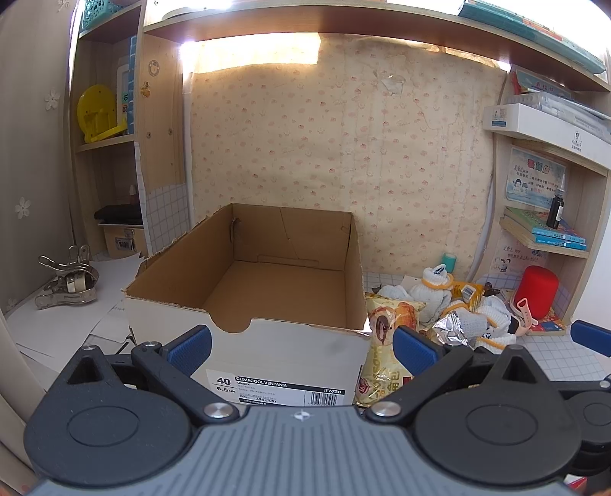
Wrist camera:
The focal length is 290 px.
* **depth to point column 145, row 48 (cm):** 31.6
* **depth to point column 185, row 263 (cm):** 35.6
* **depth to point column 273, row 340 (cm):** 22.0
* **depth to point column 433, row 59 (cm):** 34.8
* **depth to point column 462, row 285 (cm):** 39.6
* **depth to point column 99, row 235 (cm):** 52.2
